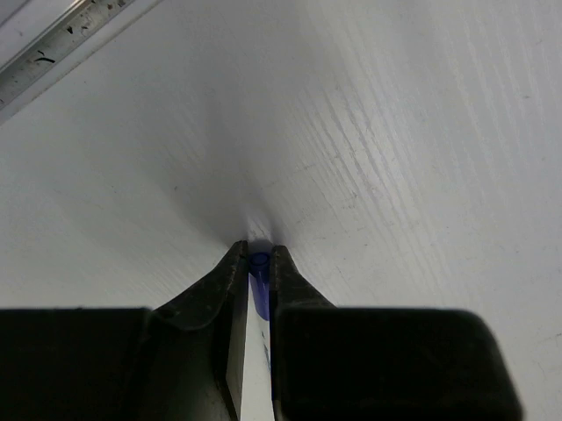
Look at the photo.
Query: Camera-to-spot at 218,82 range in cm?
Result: Approx. 11.5 centimeters.
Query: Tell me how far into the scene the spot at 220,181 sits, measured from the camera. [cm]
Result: Approx. 13.3 centimeters.
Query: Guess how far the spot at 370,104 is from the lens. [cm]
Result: Approx. 11.9 centimeters.
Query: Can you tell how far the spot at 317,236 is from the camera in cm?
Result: Approx. 14.6 centimeters.
